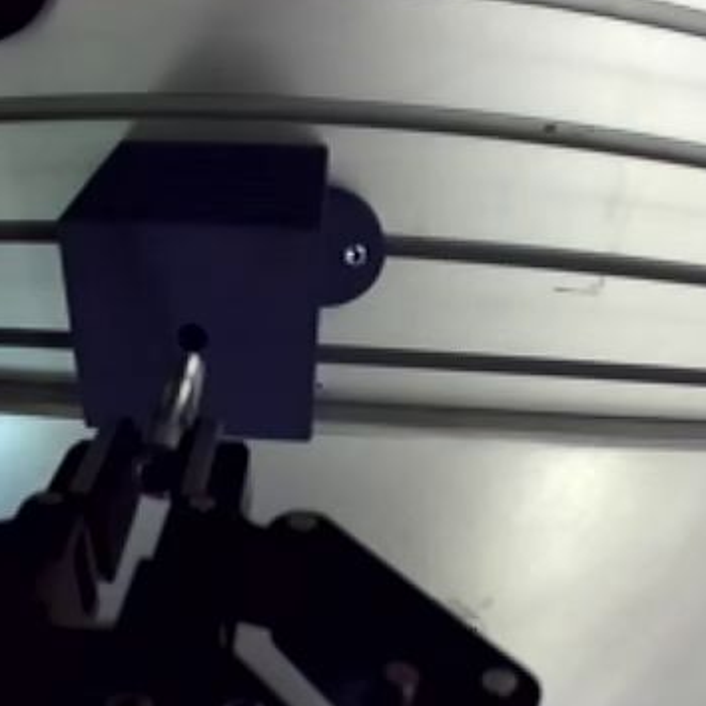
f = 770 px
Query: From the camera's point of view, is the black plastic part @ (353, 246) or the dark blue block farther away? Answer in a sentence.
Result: Of the dark blue block and the black plastic part @ (353, 246), the one sitting further away is the black plastic part.
